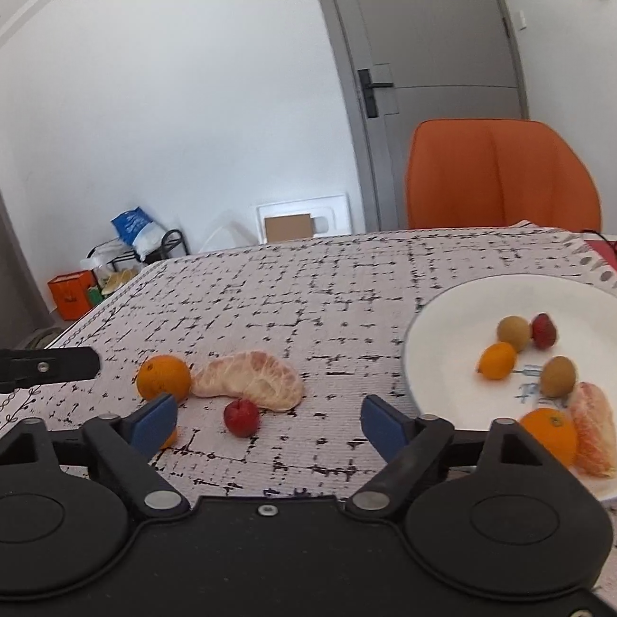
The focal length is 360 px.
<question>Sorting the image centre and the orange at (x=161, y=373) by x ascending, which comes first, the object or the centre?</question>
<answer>The object</answer>
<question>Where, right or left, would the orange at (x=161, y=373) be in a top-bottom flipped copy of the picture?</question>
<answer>Left</answer>
